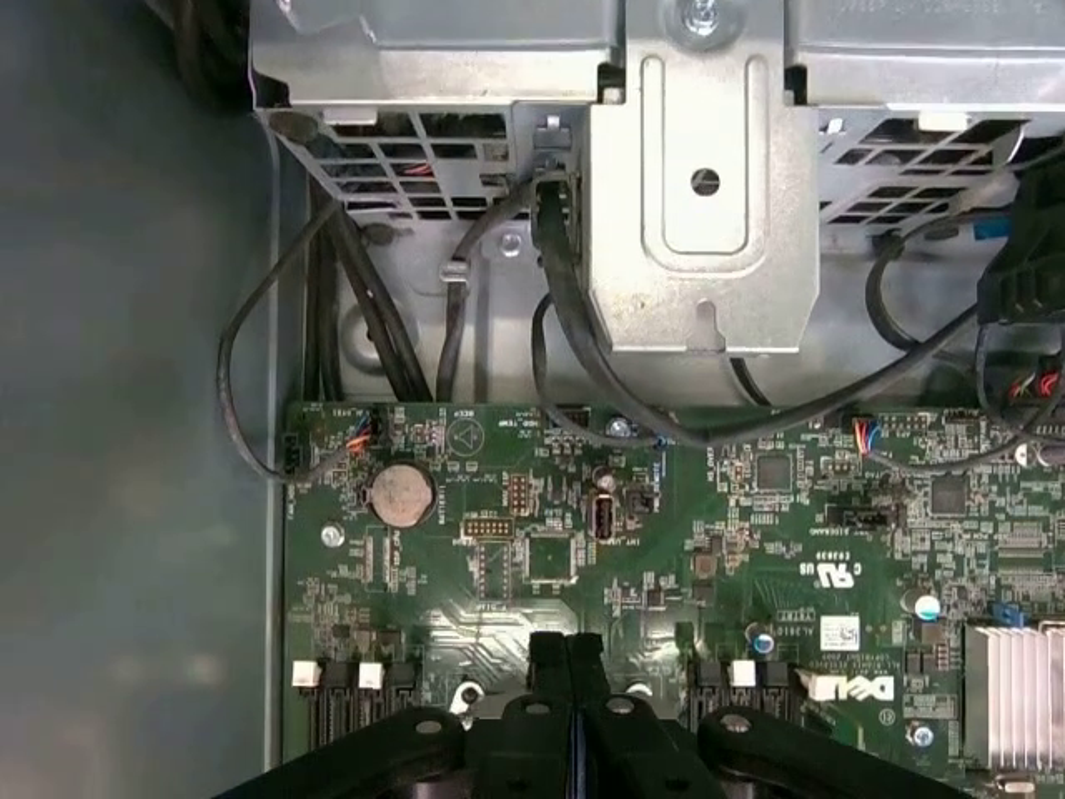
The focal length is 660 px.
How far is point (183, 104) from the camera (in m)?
0.158
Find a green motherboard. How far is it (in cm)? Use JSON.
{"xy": [471, 528], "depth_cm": 21.8}
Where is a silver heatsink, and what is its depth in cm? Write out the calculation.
Position in the image: (1015, 666)
Edges: (1015, 630), (1015, 768)
Apparent size = 768 - 630 = 138 px
Real size ≈ 4.4 cm
Distance from the camera = focal length * real size / apparent size = 660 * 4.4 / 138 = 21.0 cm
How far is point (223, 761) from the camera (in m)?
0.183
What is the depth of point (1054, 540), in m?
0.216
